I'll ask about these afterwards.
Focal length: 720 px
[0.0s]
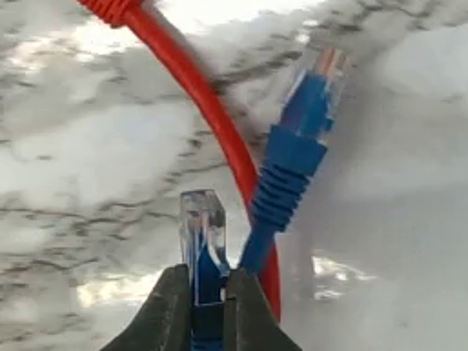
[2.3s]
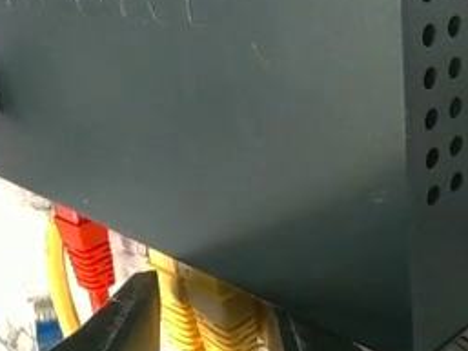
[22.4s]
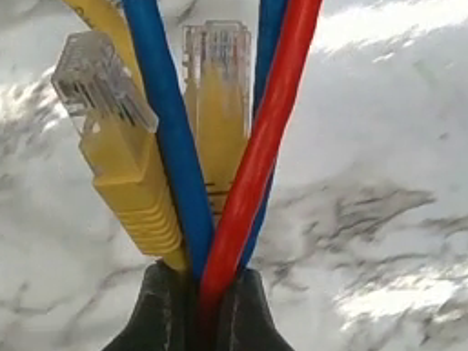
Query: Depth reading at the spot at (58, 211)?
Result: 28.5 cm
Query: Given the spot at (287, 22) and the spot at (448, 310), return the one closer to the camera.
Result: The spot at (287, 22)
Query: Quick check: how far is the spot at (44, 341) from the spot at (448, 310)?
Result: 16.5 cm
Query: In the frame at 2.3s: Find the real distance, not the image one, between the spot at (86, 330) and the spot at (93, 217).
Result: 4.7 cm
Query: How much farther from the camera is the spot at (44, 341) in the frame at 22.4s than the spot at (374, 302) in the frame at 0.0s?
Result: 10.7 cm
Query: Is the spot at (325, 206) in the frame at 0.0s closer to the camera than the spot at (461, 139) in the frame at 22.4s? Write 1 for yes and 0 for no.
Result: 1
